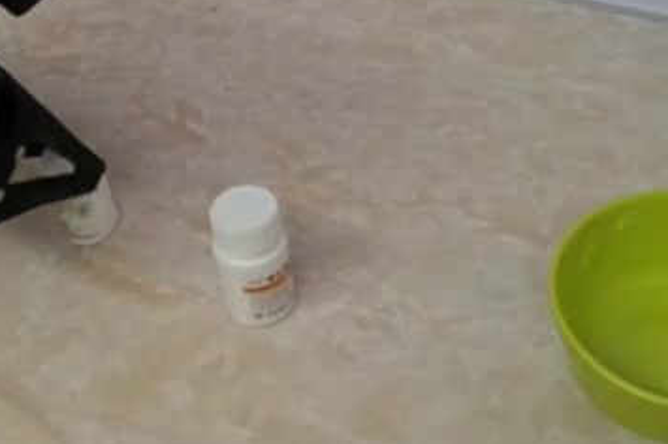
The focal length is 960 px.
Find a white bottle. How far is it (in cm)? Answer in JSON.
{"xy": [247, 226], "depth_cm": 39.1}
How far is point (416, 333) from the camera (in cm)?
40.7
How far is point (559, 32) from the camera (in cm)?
57.7
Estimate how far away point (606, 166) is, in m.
0.476
